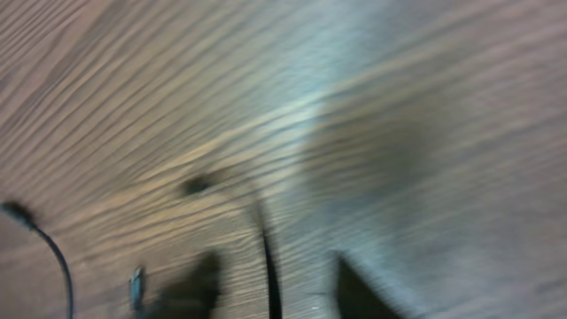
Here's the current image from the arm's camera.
> Check which of the point at (458,243) and the point at (257,266) is farther from the camera.
a. the point at (458,243) b. the point at (257,266)
b
> Which of the two, the point at (262,260) or the point at (497,172), is further from the camera?
a. the point at (497,172) b. the point at (262,260)
b
> Tell me how far into the scene the point at (426,296) sits, measured from the camera.
a. 0.188 metres b. 0.108 metres c. 0.326 metres
a
> What depth would a depth sensor at the camera report for the point at (322,298)?
a. 0.363 metres b. 0.206 metres
b
> Between the point at (458,243) and the point at (373,239), how far is it?
a. 0.029 metres b. 0.087 metres c. 0.050 metres
c
